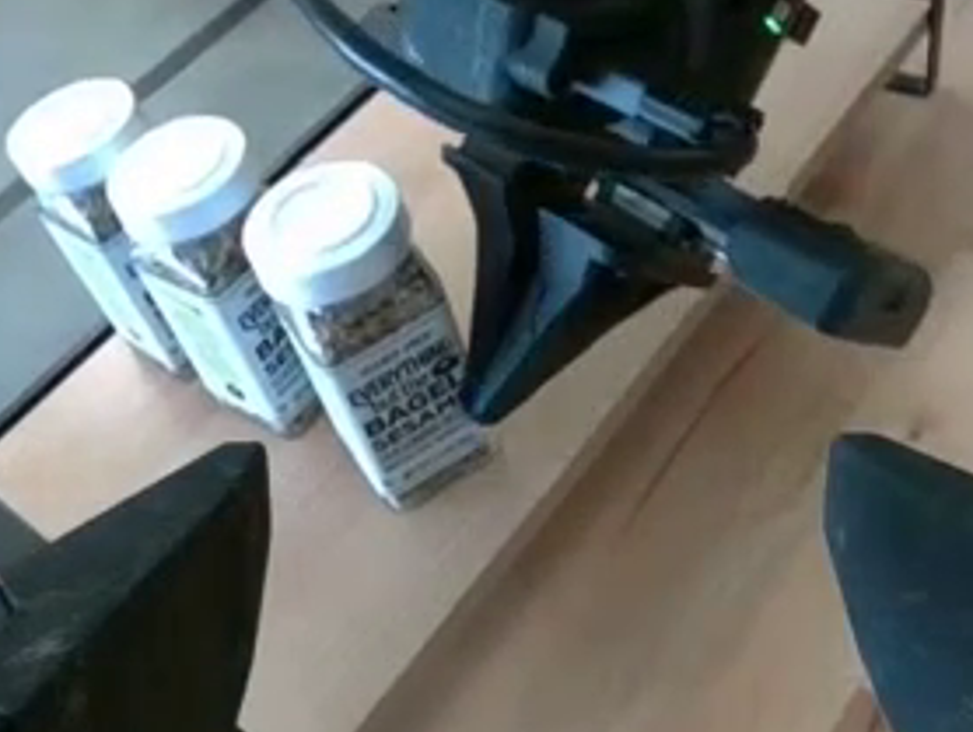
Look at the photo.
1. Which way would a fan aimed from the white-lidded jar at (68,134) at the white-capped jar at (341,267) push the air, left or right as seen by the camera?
right
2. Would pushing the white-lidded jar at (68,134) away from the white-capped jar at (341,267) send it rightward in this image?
no
